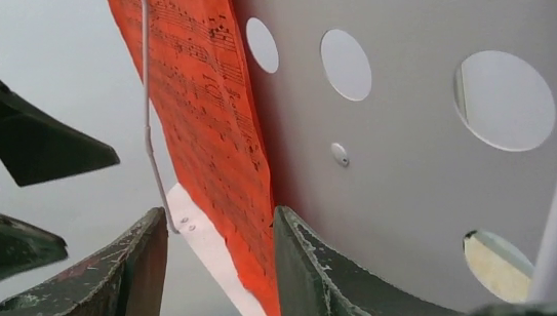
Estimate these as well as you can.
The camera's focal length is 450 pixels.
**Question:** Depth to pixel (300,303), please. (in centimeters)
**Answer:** 9.7

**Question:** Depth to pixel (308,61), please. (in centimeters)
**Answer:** 13.0

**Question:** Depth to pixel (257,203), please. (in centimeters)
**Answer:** 20.7

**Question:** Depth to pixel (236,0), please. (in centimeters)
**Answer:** 14.8

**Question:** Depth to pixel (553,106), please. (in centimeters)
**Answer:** 7.5

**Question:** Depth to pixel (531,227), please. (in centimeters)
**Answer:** 9.0

